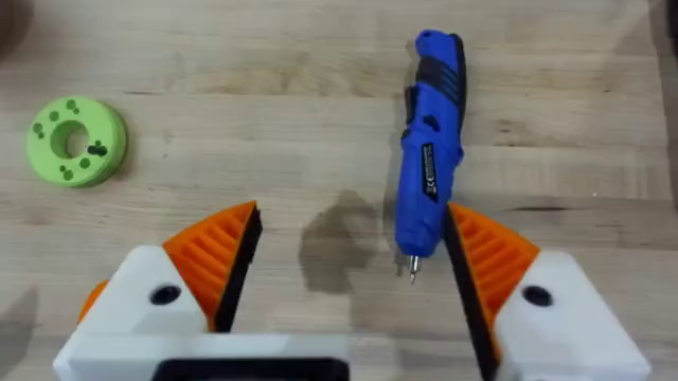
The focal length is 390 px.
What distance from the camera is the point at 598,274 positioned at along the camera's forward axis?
1.160 feet

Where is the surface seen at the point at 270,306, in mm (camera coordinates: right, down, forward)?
(-68, 114, 364)

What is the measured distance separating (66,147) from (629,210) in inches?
21.45

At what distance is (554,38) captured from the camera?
379 millimetres

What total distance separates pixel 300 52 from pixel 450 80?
15.2 cm

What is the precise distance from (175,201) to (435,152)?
25.1 centimetres

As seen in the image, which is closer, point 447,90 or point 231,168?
point 447,90

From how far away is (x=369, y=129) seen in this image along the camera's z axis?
377mm

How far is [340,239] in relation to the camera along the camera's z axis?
36.7cm

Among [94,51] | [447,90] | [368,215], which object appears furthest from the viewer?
[94,51]

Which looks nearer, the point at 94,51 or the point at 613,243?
the point at 613,243

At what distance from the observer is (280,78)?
0.39m

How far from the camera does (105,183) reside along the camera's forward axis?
384 mm

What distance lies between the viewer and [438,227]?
1.062ft

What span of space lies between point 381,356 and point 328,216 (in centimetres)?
13.7

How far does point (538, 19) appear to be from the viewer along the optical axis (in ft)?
1.25

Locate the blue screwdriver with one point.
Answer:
[429, 149]

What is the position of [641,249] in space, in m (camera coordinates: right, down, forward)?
(0.273, 0.059, 0.354)
